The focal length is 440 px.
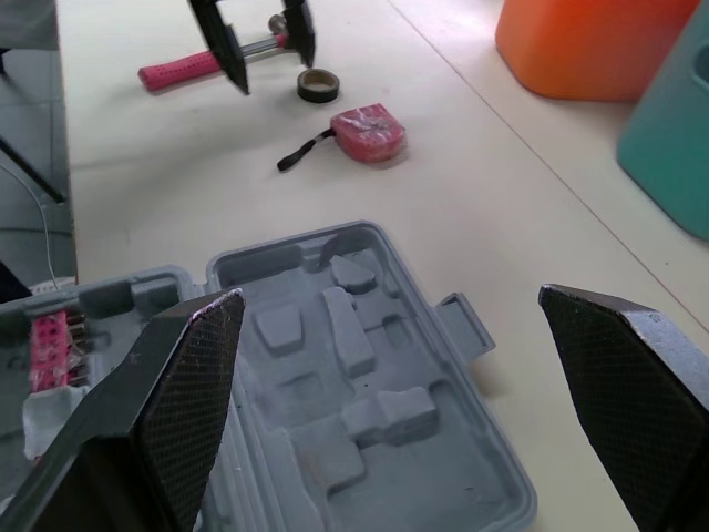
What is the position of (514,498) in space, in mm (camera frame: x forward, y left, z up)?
(200, -76, -109)

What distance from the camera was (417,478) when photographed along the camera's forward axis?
21.7 cm

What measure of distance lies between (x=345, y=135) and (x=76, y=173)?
8.27 inches

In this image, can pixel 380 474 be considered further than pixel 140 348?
Yes

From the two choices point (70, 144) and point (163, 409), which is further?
point (70, 144)

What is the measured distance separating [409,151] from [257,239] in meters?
0.16

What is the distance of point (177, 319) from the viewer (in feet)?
0.24

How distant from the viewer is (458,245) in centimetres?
31.7

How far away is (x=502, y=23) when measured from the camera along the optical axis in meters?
0.48

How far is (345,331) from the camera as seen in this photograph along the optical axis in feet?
0.83

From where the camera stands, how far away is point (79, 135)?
0.35 metres

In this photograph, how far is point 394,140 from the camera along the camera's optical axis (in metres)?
0.37

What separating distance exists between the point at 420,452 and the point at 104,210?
0.877 feet

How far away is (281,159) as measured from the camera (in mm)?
360

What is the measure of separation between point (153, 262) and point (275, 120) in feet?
0.58

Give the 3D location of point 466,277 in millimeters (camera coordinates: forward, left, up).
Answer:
(298, -78, -9)

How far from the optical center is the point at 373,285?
28.0 cm

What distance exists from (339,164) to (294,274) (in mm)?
123

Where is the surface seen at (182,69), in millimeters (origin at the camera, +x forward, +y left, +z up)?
(405, 160, 184)

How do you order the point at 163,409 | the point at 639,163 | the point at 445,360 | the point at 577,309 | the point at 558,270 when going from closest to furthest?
the point at 163,409 < the point at 577,309 < the point at 445,360 < the point at 558,270 < the point at 639,163

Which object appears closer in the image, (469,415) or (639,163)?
(469,415)

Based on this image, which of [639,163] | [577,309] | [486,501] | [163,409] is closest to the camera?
[163,409]

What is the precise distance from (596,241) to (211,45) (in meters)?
0.33
